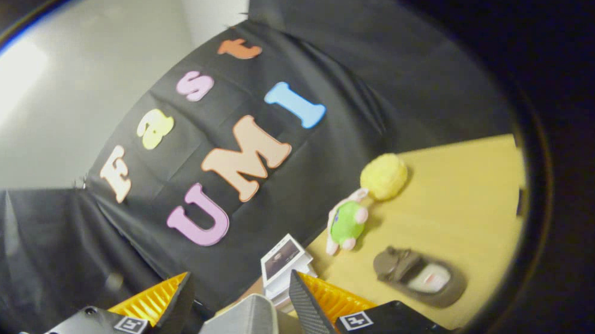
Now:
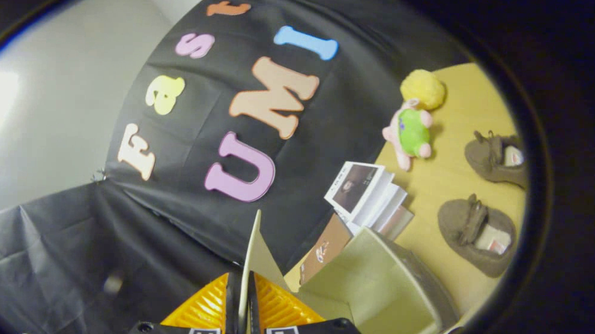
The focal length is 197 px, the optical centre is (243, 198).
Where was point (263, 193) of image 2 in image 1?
[215, 242]
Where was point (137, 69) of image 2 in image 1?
[141, 92]
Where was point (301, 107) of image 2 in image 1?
[265, 174]
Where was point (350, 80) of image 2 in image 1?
[322, 152]
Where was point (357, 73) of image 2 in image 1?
[332, 146]
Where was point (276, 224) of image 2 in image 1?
[220, 270]
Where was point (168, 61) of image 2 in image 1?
[167, 95]
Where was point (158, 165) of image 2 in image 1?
[132, 193]
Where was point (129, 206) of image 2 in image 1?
[99, 219]
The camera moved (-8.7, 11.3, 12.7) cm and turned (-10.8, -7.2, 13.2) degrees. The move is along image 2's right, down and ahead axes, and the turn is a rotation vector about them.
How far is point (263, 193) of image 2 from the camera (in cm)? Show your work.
Match in image 1: (215, 242)
Lens distortion: too large to triangulate
Depth ≈ 94.3 cm
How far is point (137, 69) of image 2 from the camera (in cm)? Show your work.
Match in image 1: (141, 92)
Lens distortion: too large to triangulate
Depth ≈ 87.5 cm
